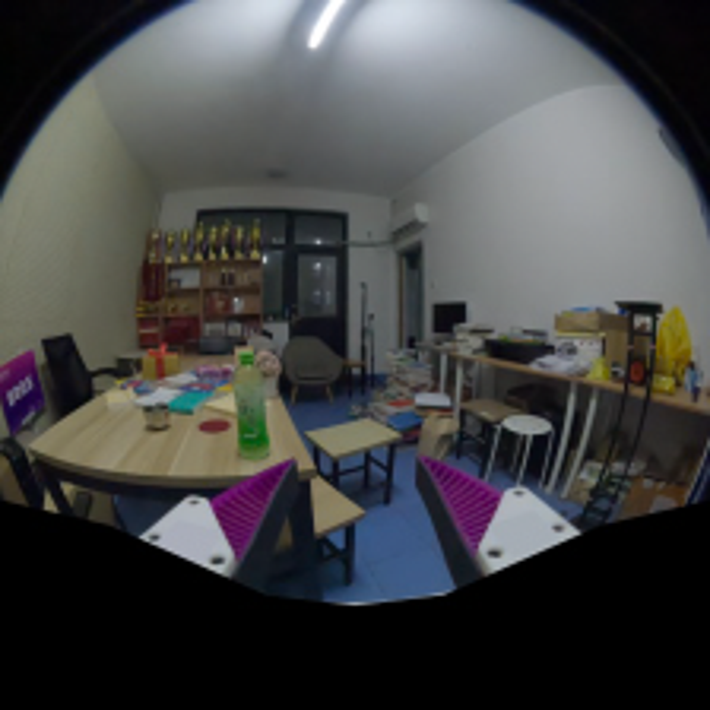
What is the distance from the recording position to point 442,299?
3.109 metres

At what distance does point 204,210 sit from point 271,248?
1225 millimetres

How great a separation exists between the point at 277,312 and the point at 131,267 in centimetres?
223.1

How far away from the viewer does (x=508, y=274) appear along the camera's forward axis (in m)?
2.029

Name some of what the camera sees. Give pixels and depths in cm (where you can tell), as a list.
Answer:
- low bench (356, 448): 118.2 cm
- long desk (572, 397): 116.7 cm
- tall green plastic bottle (251, 404): 49.1 cm
- round wooden table (128, 445)

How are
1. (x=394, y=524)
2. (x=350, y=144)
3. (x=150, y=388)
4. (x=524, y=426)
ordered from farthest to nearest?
(x=350, y=144) → (x=524, y=426) → (x=394, y=524) → (x=150, y=388)

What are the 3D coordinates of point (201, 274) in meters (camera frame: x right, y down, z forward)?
(-2.055, -1.048, 3.140)

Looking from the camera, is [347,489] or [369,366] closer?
[347,489]

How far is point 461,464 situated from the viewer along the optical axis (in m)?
1.790

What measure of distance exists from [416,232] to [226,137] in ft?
9.062

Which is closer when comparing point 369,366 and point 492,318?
point 492,318

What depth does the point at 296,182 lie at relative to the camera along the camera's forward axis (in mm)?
3415

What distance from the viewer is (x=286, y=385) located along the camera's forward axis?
3673 millimetres

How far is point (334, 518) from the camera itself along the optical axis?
724 mm

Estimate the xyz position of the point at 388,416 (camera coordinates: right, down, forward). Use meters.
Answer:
(0.252, 0.506, 2.167)

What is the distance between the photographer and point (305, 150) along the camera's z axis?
2.574m

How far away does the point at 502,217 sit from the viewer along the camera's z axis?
1975 mm

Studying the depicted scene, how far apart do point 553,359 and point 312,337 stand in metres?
2.856
